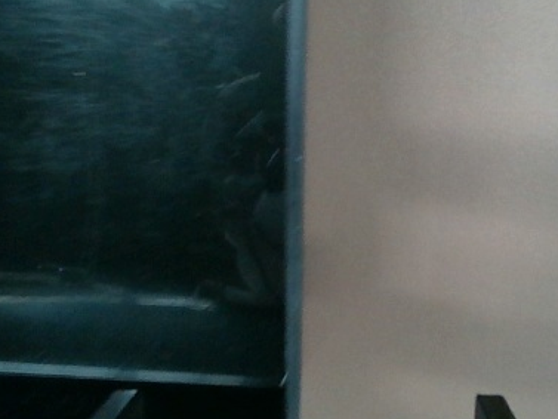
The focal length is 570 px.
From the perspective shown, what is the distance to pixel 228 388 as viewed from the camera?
0.963 ft

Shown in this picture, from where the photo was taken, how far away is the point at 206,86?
25.2 centimetres

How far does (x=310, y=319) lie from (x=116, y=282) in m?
0.095

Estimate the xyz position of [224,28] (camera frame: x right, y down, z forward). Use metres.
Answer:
(-0.022, -0.076, 0.244)

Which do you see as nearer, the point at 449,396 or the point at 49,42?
the point at 49,42

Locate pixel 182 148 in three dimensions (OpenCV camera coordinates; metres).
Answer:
(-0.042, -0.027, 0.262)

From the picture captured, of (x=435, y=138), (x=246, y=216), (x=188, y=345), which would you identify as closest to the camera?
(x=435, y=138)

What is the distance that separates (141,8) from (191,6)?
0.021 metres

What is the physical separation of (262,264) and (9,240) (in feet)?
0.394

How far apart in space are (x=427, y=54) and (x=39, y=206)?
18.9 centimetres

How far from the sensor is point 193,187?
0.267m

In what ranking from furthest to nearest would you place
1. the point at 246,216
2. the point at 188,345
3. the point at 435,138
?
the point at 188,345 > the point at 246,216 > the point at 435,138

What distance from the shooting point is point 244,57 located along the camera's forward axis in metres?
0.246

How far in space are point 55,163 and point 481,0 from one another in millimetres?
200

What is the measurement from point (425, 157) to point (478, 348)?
10.1 centimetres

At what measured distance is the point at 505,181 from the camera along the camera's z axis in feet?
0.813

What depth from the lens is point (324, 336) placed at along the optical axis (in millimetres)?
283

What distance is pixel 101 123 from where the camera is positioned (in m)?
0.264

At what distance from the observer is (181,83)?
0.254 m

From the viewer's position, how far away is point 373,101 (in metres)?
0.246

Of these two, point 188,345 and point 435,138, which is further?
point 188,345

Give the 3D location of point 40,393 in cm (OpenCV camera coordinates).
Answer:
(-11.5, 9.0, 29.7)
